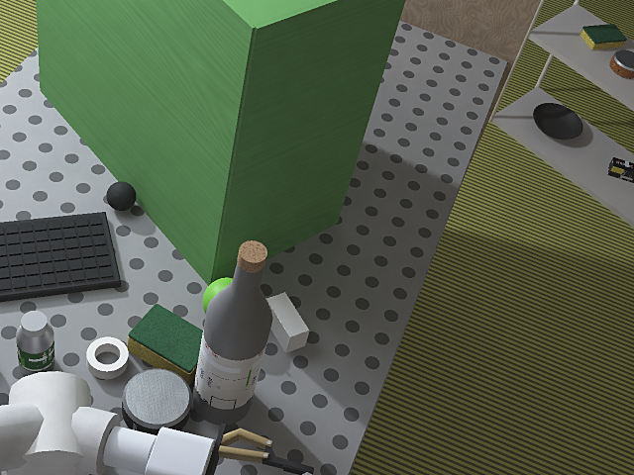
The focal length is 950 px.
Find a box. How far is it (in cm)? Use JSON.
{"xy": [287, 323], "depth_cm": 126.8}
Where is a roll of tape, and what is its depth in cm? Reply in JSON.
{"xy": [107, 368], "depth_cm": 119.5}
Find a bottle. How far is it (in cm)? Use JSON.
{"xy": [35, 343], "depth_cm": 113.8}
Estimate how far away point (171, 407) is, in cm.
115.9
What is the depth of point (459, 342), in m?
2.27
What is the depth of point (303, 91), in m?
1.14
